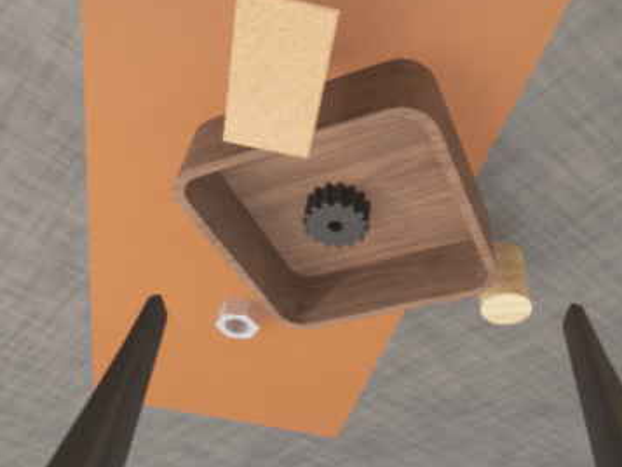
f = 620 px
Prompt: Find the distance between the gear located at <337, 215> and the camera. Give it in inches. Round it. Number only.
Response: 13

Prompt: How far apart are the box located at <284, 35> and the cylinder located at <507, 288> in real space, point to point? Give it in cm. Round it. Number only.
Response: 20

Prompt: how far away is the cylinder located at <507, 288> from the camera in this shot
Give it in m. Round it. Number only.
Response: 0.34

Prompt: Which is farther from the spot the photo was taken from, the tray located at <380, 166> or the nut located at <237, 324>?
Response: nut

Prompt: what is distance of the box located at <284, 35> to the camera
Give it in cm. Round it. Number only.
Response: 21

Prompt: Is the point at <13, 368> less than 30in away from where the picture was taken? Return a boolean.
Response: True

